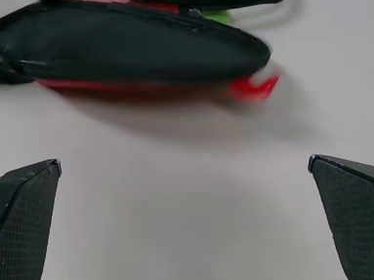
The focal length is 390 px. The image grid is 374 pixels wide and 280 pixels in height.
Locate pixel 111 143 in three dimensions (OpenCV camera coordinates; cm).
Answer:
(-5.4, 0.2, 27.0)

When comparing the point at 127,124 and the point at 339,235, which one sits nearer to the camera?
the point at 339,235

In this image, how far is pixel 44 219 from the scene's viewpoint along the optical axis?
3.52 inches

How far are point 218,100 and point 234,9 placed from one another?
0.442ft

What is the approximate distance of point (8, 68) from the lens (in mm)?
307

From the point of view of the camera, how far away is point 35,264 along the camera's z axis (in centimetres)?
8.1

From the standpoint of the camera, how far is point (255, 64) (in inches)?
11.04

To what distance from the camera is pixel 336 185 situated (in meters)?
0.10

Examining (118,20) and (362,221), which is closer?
(362,221)

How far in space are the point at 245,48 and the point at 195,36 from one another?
0.133 ft

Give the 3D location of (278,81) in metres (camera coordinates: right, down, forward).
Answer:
(0.075, -0.048, 0.326)

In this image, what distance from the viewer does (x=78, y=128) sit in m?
0.28

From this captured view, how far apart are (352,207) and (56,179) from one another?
0.238 feet

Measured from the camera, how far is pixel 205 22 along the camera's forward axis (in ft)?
1.03

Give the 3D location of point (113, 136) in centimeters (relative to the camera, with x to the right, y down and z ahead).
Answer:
(-5.3, -0.2, 27.6)

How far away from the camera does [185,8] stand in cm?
38.4

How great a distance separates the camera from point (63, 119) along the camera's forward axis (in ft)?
0.95

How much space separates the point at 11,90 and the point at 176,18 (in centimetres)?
15.2

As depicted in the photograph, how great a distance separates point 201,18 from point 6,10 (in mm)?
240

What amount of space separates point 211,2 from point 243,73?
5.57 inches
